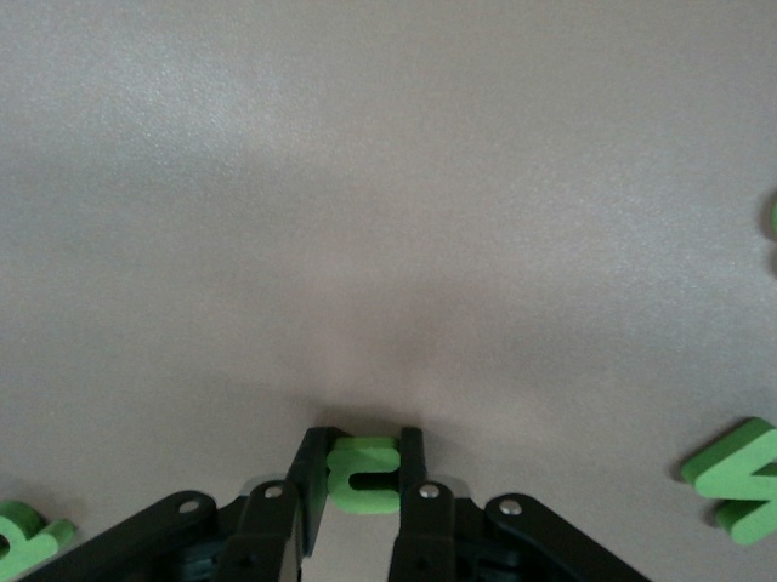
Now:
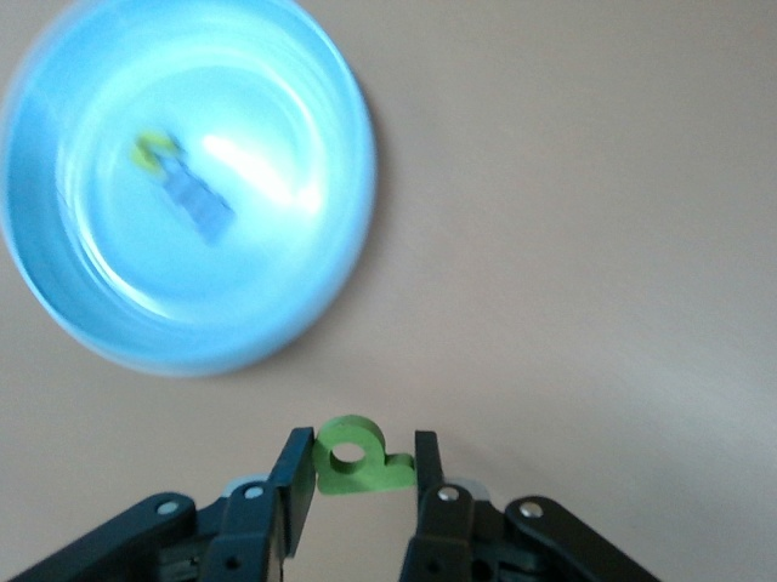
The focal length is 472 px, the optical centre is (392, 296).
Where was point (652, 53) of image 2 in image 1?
out of view
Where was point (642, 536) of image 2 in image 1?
[58, 159]
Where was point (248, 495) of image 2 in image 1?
on the gripper
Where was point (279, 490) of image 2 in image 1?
on the gripper
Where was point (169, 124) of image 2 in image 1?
out of view
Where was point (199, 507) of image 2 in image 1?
on the gripper
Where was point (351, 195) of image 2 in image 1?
out of view
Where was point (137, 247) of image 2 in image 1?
out of view
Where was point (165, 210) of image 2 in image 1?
out of view
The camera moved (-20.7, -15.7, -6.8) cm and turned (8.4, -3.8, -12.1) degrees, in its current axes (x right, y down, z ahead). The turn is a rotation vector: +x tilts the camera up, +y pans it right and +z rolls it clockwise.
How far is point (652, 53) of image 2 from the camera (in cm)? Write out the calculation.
Match in image 1: out of view, so can't triangulate
Depth by eye ≈ 22.8 cm
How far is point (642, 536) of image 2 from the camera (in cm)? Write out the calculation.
Match in image 1: (58, 159)
Lens distortion: small
Without the rotation = (58, 159) rotated by (-8.4, 3.8, 12.1) degrees = (140, 177)
Parallax in x = 140 − 642 = -502 px
Pixels from centre = 140 − 392 = -252 px
Depth = (focal length × move right − pixels from centre × move ahead) ÷ parallax = (472 × (-20.7) − (-252) × (-6.8)) ÷ (-502) = (-9770.4 − 1713.6) ÷ (-502) = -11484 ÷ (-502) = 22.9 cm
